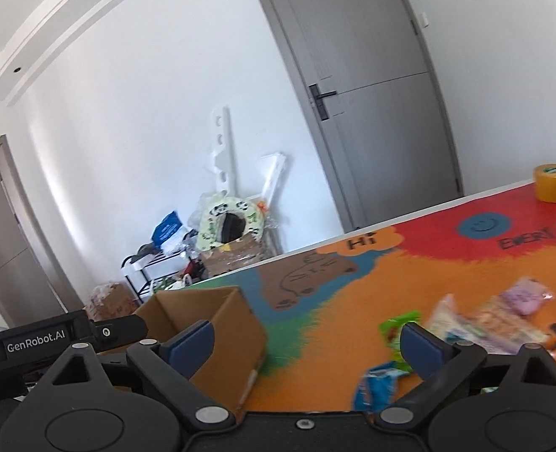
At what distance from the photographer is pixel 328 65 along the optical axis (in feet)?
5.603

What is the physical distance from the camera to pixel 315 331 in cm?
37.4

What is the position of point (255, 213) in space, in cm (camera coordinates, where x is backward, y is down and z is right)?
(-175.1, -7.0, -12.6)

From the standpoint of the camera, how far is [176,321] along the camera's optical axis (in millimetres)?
413

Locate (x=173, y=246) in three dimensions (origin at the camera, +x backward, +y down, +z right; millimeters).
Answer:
(-2066, 133, -713)

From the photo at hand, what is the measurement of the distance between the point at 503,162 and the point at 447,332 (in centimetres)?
136.1

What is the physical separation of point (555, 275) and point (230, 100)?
1898 millimetres

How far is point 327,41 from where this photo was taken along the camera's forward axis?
1654 millimetres

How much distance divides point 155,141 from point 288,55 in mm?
1029

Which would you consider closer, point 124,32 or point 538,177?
point 538,177

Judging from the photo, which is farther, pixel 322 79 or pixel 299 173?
pixel 299 173

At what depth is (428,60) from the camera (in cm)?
159.0

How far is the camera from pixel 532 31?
60.9 centimetres

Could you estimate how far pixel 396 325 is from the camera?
280mm

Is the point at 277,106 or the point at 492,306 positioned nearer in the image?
the point at 492,306

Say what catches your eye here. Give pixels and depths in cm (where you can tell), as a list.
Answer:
- pink packet (526, 296): 23.6 cm
- yellow tape roll (552, 182): 38.1 cm
- green packet (396, 328)
- blue packet (374, 387): 22.9 cm

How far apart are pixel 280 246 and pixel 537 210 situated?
5.894ft

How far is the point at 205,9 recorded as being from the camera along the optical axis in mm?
1648
